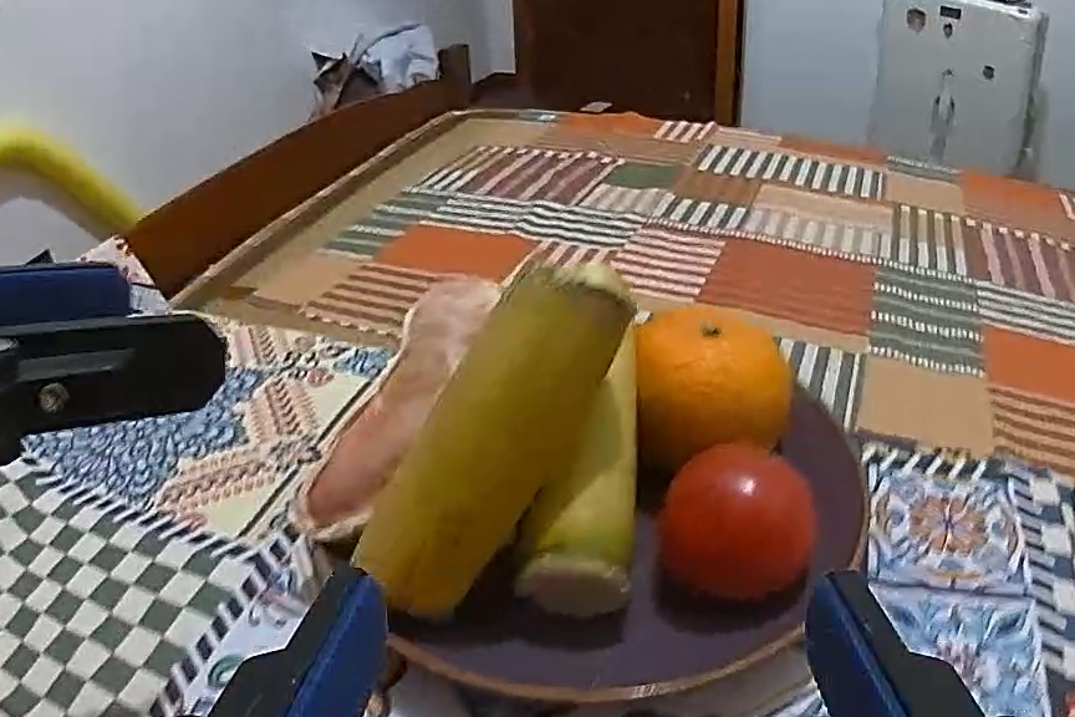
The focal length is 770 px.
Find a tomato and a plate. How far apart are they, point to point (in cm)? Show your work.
Tomato: pixel (734, 528), depth ≈ 21.5 cm
Plate: pixel (672, 640), depth ≈ 22.0 cm
Offset in the image plane ≈ 3.8 cm
Depth offset = 22.0 - 21.5 = 0.5 cm
Total distance = sqrt(offset in the image plane^2 + depth offset^2) = sqrt(3.8^2 + 0.5^2) = 3.8 cm
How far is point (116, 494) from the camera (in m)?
0.29
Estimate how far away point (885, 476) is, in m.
0.30
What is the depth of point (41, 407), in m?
0.10
